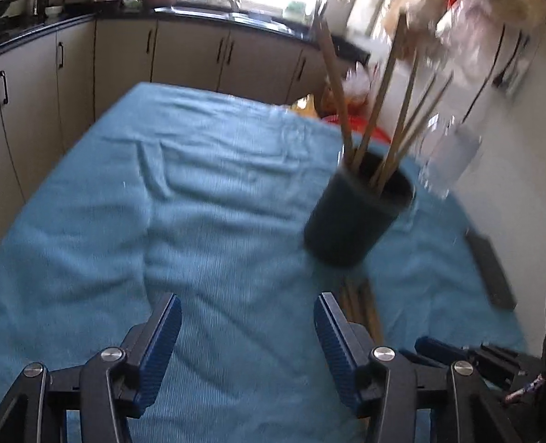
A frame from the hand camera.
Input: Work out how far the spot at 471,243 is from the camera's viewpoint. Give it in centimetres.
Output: ~41.9 centimetres
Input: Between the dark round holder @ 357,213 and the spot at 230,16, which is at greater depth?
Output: The spot at 230,16
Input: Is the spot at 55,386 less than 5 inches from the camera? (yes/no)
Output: Yes
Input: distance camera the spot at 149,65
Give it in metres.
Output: ~1.214 metres
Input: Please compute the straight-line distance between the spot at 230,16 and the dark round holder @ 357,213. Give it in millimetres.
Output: ~1499 millimetres
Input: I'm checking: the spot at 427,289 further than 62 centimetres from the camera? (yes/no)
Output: No
